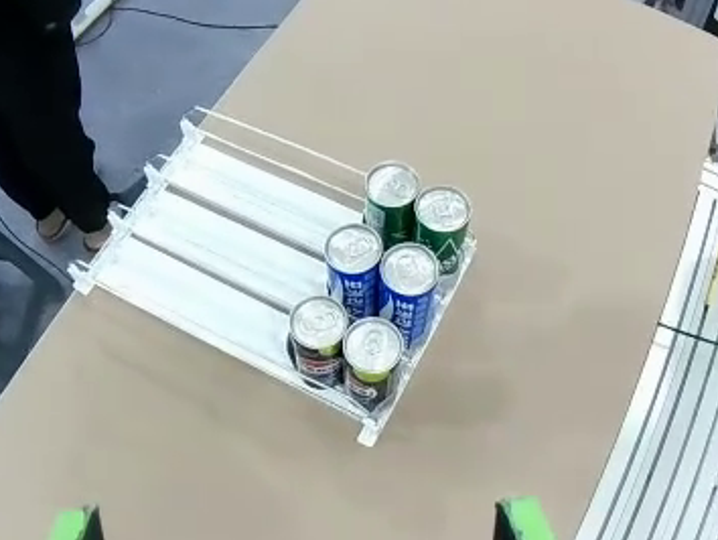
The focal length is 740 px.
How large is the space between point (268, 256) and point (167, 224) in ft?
0.42

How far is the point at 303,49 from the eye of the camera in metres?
0.95

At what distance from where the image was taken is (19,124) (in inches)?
52.60

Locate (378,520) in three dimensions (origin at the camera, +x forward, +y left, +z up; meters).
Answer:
(0.670, -0.021, -0.239)

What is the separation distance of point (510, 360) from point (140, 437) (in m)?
0.39

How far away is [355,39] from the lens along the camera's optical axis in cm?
95.4

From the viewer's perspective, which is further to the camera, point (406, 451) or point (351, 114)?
point (351, 114)

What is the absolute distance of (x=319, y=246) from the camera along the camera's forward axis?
801 millimetres

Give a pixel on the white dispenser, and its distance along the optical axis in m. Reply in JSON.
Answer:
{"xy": [226, 240], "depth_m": 0.807}

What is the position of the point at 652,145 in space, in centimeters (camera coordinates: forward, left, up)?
(87.7, -37.7, 16.0)

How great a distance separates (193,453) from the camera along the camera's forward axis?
699 mm

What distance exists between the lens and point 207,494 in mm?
681

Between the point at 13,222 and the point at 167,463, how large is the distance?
4.782 ft

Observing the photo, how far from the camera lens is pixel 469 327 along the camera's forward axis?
76.3 centimetres

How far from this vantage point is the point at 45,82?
1.25 metres

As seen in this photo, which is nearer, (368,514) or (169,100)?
(368,514)

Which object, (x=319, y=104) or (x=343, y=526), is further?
(x=319, y=104)

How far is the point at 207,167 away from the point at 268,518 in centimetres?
41.7
